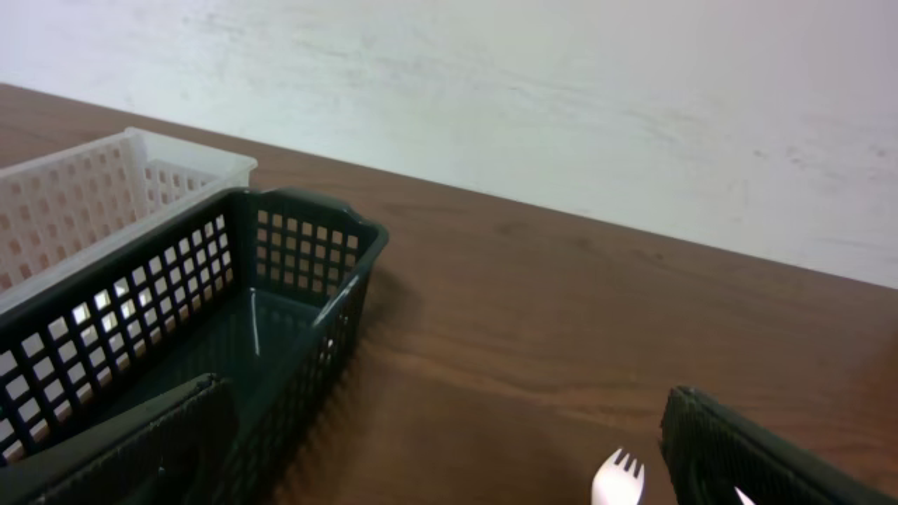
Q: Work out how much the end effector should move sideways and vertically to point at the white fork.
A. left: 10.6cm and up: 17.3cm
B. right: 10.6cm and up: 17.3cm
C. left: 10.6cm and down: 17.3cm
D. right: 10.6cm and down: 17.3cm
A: D. right: 10.6cm and down: 17.3cm
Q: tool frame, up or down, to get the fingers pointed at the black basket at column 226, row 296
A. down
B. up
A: A. down
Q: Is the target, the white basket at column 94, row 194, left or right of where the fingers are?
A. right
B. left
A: B. left
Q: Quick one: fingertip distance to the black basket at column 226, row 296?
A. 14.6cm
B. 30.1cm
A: B. 30.1cm
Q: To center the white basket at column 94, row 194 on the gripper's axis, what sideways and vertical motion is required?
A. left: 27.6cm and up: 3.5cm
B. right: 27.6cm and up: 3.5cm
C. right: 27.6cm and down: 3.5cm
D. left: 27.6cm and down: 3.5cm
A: D. left: 27.6cm and down: 3.5cm
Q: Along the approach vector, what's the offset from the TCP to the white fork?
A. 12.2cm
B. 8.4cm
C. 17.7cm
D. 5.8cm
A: A. 12.2cm
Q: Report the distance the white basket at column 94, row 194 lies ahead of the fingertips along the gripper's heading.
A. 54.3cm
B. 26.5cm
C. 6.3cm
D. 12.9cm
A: B. 26.5cm
